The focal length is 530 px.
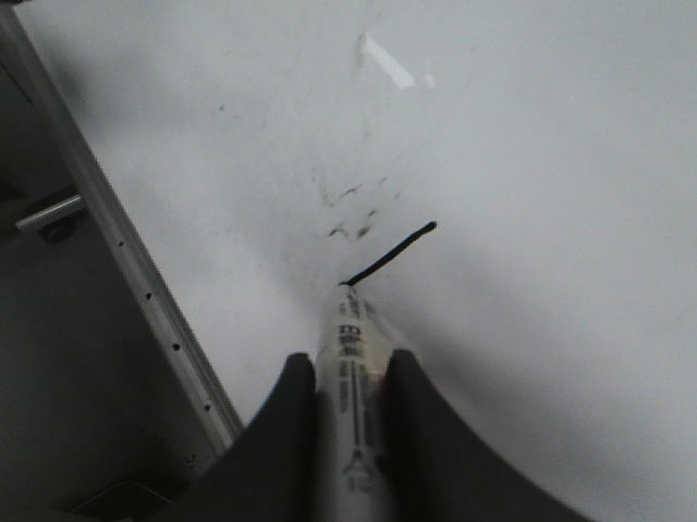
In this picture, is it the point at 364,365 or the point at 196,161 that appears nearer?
the point at 364,365

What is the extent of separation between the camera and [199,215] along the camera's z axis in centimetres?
23.8

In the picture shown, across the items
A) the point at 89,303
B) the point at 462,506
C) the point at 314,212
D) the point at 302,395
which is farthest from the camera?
the point at 89,303

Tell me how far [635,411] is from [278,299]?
0.13m

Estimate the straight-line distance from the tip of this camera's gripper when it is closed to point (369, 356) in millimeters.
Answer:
9

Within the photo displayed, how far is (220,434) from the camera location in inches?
9.06

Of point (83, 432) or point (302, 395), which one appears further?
point (83, 432)

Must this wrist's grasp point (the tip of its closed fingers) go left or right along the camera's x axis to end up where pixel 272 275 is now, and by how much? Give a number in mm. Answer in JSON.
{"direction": "left", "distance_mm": 33}

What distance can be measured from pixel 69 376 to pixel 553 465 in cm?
122.4

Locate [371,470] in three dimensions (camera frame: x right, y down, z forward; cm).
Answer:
(0.3, 3.4, 8.3)

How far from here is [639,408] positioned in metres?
0.14

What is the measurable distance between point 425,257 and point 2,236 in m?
1.39

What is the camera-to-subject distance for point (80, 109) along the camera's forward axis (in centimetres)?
29.1

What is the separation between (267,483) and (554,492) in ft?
0.39

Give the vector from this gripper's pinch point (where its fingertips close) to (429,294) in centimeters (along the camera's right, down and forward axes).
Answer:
(2.5, -1.7, 5.9)

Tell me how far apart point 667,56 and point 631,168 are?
0.03 m

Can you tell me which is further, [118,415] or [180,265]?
[118,415]

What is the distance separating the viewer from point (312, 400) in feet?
0.31

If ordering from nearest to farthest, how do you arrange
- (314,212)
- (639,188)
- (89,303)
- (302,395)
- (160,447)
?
(302,395), (639,188), (314,212), (160,447), (89,303)

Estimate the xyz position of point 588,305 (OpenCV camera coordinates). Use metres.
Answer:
(0.066, 0.015, 0.150)

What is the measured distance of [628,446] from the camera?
0.476 feet

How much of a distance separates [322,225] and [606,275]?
0.321ft

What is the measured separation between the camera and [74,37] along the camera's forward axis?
29.3 centimetres

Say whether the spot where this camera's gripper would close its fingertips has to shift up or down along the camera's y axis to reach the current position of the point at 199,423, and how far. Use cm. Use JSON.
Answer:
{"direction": "down", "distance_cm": 4.5}

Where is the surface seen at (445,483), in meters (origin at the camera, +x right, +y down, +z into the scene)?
(0.012, 0.030, 0.068)

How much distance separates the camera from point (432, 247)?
175mm

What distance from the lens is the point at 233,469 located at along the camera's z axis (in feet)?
0.24
